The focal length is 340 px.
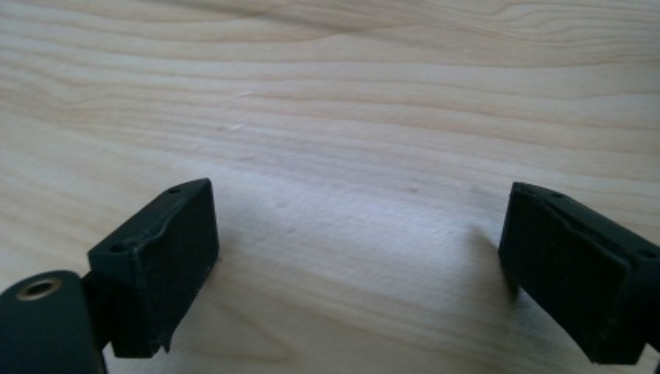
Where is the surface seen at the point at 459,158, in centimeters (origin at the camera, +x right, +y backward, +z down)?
(4.5, -11.5, -1.0)

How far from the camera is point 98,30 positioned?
142 millimetres

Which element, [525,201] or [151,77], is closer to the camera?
[525,201]

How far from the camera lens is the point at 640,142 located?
0.387 feet

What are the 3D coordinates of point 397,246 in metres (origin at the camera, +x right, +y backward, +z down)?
(0.021, -0.102, 0.018)

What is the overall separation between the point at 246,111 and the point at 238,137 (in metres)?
0.012

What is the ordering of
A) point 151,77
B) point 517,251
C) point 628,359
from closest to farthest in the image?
1. point 628,359
2. point 517,251
3. point 151,77

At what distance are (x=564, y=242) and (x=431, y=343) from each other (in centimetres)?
4.3

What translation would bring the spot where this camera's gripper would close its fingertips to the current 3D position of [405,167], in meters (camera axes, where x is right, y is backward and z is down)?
(0.017, -0.002, -0.015)

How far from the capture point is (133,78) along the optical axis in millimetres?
131

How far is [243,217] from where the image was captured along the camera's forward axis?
106 millimetres

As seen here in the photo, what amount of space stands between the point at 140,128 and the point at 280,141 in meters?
0.051

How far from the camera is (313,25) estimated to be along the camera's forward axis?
144 millimetres

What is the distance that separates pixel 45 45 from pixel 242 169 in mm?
105

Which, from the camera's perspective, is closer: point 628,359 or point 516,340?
point 628,359

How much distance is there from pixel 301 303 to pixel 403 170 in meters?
0.054

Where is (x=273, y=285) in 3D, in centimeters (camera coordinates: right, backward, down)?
(-1.6, -9.7, 2.8)

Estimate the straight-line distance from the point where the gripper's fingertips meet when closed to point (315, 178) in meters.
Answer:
0.018

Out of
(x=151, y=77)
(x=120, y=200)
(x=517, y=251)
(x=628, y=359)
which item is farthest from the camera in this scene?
(x=151, y=77)

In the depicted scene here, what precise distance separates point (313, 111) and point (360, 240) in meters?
0.051

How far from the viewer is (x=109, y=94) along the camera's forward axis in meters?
0.127

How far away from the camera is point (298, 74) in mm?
132

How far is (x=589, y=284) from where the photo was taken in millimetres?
64

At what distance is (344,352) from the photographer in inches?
3.53

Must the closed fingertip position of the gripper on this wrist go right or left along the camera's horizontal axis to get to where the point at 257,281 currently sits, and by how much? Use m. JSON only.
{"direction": "left", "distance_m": 0.030}

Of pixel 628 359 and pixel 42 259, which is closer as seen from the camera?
pixel 628 359

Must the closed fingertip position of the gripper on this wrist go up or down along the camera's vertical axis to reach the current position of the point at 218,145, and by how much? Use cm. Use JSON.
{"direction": "up", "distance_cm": 2.3}
